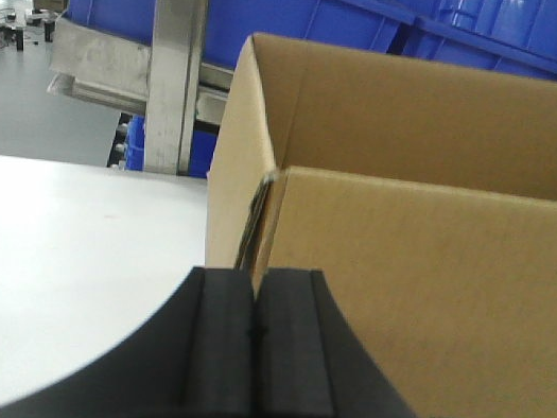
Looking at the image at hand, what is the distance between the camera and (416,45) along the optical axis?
0.832 meters

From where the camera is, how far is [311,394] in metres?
0.076

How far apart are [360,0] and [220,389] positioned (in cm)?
75.4

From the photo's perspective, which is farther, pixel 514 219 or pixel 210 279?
pixel 514 219

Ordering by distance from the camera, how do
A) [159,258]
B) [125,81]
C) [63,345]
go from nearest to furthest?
1. [63,345]
2. [159,258]
3. [125,81]

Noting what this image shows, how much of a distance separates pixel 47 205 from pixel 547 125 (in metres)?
0.563

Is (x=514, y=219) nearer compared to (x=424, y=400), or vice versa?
(x=514, y=219)

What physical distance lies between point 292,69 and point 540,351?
300 mm

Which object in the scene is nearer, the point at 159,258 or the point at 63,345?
the point at 63,345

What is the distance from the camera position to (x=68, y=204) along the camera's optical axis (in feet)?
2.093

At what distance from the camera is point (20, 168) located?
0.685 metres

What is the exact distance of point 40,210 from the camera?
2.016 feet

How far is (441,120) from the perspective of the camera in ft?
1.690

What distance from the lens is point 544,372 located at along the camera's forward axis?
27.9 cm

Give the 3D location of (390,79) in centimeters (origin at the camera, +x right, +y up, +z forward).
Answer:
(10.3, 12.0, 48.7)

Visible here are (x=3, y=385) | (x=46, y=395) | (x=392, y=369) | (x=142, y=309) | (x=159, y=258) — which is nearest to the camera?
(x=46, y=395)

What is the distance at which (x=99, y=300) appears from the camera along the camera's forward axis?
0.510 m

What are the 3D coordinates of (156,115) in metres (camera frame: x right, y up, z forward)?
(-0.167, 0.129, 0.704)

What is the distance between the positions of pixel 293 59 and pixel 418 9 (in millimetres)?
540

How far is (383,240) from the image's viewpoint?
0.775ft

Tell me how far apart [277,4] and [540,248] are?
583mm

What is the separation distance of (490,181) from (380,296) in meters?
0.356

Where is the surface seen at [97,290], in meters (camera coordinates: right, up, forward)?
(-0.183, -0.082, 0.522)
